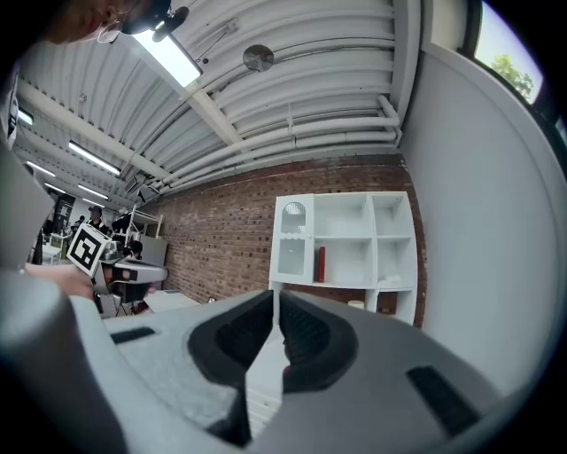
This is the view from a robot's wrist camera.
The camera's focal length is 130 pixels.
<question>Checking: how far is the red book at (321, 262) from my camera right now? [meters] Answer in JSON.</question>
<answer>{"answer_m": 0.915}</answer>
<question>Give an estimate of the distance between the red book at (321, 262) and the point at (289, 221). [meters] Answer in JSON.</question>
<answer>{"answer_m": 0.387}</answer>
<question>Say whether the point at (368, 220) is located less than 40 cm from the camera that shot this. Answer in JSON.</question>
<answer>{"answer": false}</answer>
